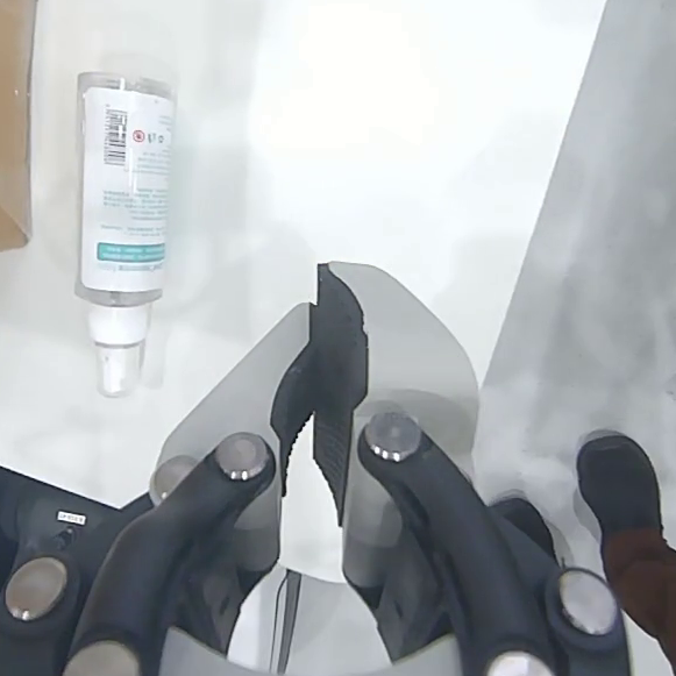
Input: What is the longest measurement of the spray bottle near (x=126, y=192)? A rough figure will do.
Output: 14 centimeters.
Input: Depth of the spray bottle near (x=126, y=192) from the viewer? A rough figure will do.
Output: 23 centimeters.
